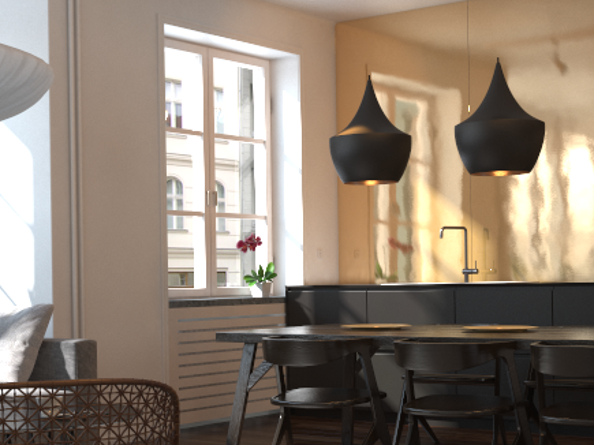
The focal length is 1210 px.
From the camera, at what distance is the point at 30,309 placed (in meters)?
5.94

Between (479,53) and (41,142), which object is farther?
(479,53)

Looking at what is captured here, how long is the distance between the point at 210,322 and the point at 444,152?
6.74 ft

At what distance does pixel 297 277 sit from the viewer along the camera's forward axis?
332 inches

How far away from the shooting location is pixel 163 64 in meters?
7.29

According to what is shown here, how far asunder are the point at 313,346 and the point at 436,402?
0.58 m

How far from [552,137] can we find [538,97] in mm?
277

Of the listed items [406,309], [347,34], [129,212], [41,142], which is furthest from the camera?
[347,34]

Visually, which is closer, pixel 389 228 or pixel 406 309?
pixel 406 309

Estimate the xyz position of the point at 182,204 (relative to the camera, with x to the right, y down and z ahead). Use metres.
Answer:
(-5.03, -0.80, 52.72)

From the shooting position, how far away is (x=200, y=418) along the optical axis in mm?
7436

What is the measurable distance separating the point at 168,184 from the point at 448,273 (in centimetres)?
4469

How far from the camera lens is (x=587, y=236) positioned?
305 inches

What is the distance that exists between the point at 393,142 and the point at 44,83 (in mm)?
2435

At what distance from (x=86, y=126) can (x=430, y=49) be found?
9.06ft

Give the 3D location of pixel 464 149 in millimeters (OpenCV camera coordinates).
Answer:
(767, -333, 5629)

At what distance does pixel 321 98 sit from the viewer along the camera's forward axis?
28.6ft

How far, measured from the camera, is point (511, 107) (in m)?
5.62

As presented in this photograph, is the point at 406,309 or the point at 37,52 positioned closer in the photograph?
the point at 37,52

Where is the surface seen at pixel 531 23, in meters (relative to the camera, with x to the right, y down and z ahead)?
(1.52, -1.28, 8.02)

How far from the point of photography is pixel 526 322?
23.7 ft

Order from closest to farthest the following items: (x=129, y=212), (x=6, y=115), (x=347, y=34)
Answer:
(x=6, y=115) < (x=129, y=212) < (x=347, y=34)

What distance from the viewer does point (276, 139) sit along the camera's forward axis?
338 inches
